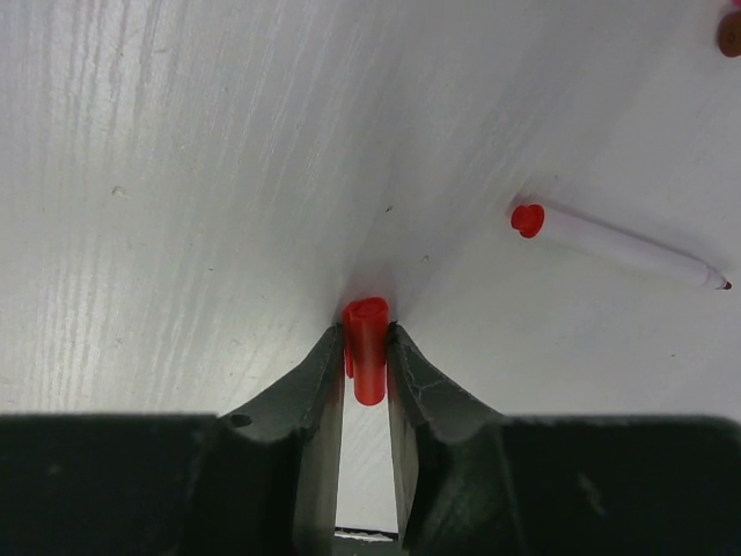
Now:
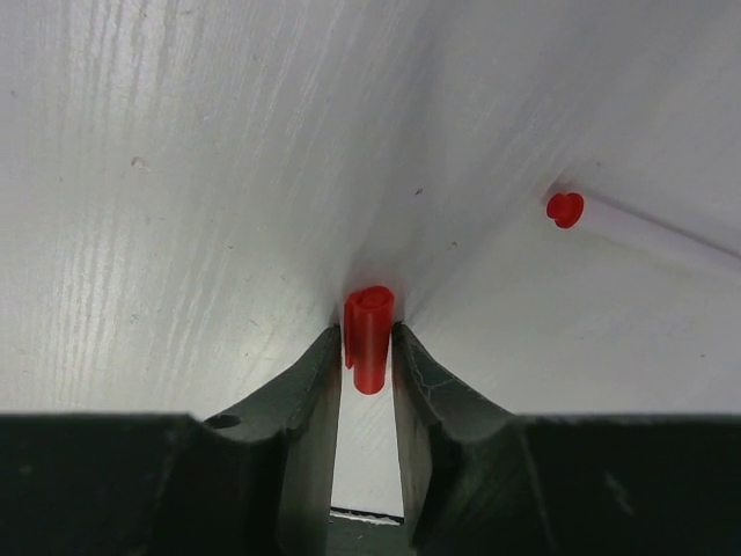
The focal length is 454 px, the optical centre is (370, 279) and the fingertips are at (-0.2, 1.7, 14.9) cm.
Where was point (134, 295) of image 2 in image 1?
[118, 320]
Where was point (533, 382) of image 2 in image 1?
[515, 386]
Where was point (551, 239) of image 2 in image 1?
[518, 248]
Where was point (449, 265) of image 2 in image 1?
[424, 277]
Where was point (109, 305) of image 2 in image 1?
[93, 330]
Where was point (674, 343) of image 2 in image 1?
[645, 344]
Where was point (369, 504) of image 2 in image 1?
[361, 521]
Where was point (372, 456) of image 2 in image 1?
[360, 471]
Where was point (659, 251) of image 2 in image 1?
[619, 256]
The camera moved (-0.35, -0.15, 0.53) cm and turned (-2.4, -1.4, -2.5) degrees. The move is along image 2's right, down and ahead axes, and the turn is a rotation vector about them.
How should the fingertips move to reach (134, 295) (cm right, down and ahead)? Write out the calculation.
Match in image 1: (118, 320)
Lens distortion: small
Corrected for the turn = (118, 320) rotated by (2.4, 1.4, 2.5) degrees = (132, 290)
Parallax in y = 290 - 295 = -5 px, too small to triangulate
Estimated depth ≈ 13.3 cm
Right of the camera = (x - centre x) · depth / focal length = (134 - 370) · 13.3 / 454 = -6.9 cm
Down from the camera = (y - centre y) · depth / focal length = (295 - 279) · 13.3 / 454 = 0.5 cm
From the fingertips = (right, down, depth) - fingertips = (-6.9, 0.5, 13.3) - (-0.2, 1.7, 14.9) = (-6.7, -1.2, -1.6) cm
Would the fingertips close on that exact spot? no
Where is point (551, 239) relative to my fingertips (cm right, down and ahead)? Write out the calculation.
Match in image 1: (518, 248)
Lens distortion: small
Corrected for the turn = (518, 248) rotated by (2.4, 1.4, 2.5) degrees = (533, 235)
Parallax in x = 533 - 551 = -18 px
Pixels from centre = 533 - 370 = 163 px
Depth = (focal length · move right - pixels from centre · move ahead) / parallax = (454 · (-0.35) - 163 · 0.53) / (-18) = (-158.9 - 86.39) / (-18) = -245.29 / (-18) = 13.6 cm
Right of the camera = (x - centre x) · depth / focal length = (551 - 370) · 13.6 / 454 = 5.4 cm
Down from the camera = (y - centre y) · depth / focal length = (239 - 279) · 13.6 / 454 = -1.2 cm
From the fingertips = (right, down, depth) - fingertips = (5.4, -1.2, 13.6) - (-0.2, 1.7, 14.9) = (5.6, -2.9, -1.3) cm
Would the fingertips close on that exact spot? no
